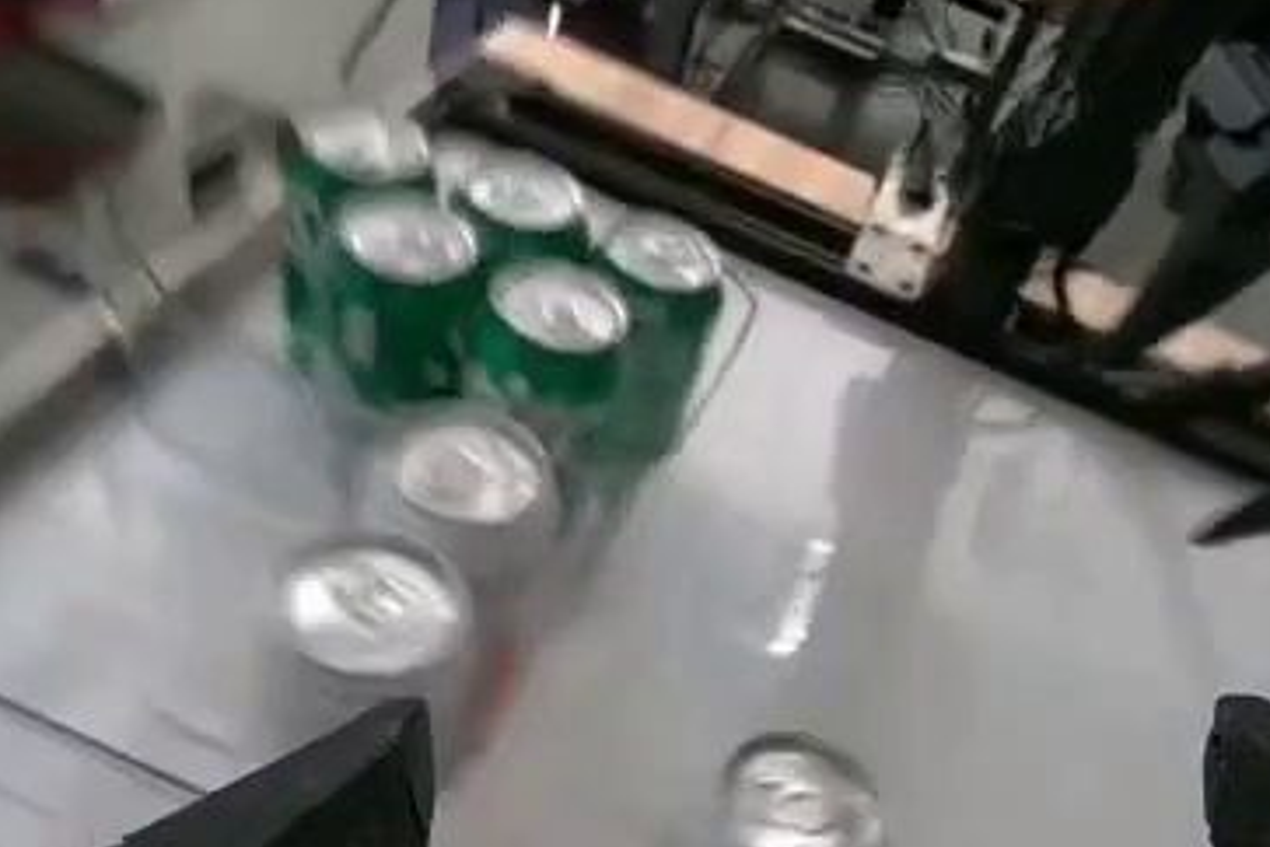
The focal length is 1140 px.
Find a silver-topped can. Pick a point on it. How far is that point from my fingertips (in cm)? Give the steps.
Where the fingertips would meet: pixel (822, 761), depth ~ 11.0 cm
Silver-topped can: pixel (456, 488), depth ~ 37.0 cm
Ahead = object depth - fingertip depth = 37.0 - 11.0 = 26.0 cm
Right of the fingertips ~ -9.5 cm
Down from the fingertips ~ -4.3 cm
Total distance = sqrt(ahead**2 + right**2 + down**2) = sqrt(26.0**2 + (-9.5)**2 + (-4.3)**2) = 28.0 cm
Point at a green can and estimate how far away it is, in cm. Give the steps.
Pixel: (404, 253)
Opposite edges: (334, 301), (470, 301)
Span in pixels = 470 - 334 = 136 px
True span ~ 5.4 cm
Distance = focal length * true span / span in pixels = 1140 * 5.4 / 136 = 45.3 cm
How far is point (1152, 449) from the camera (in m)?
0.736
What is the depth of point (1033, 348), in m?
0.742
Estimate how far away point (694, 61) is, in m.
1.901
